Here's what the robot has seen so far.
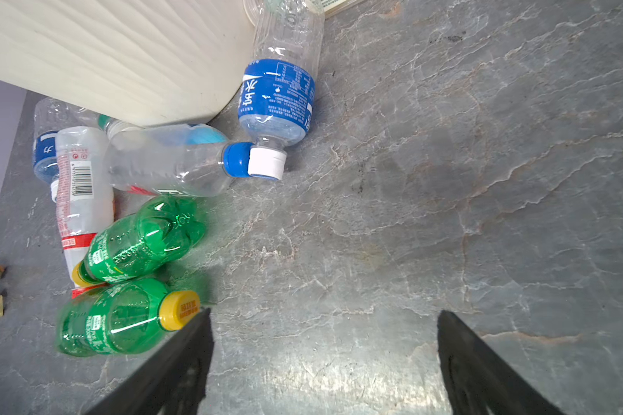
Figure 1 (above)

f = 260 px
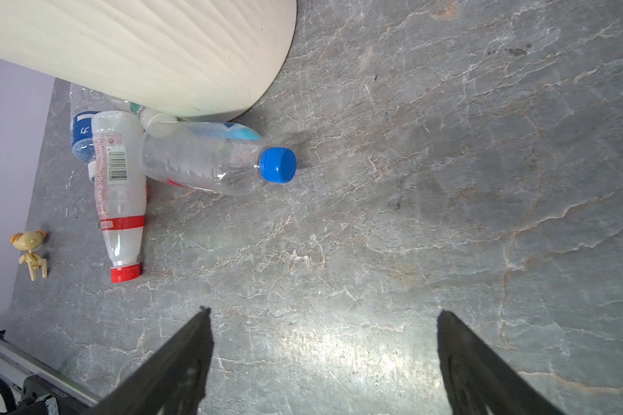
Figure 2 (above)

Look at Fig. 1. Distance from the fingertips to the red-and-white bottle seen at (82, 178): 14.9 in.
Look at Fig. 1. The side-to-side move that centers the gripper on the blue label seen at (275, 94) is 1.4 in left.
